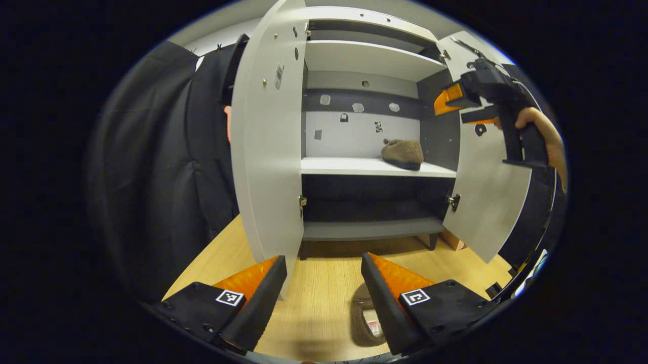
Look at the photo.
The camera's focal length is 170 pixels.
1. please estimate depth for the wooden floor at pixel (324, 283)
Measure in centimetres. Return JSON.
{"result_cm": 37.4}
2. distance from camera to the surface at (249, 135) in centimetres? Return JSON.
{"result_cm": 13.3}
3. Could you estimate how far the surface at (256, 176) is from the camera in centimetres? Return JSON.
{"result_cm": 15.7}
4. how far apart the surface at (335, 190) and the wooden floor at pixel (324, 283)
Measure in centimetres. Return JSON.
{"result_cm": 41.3}
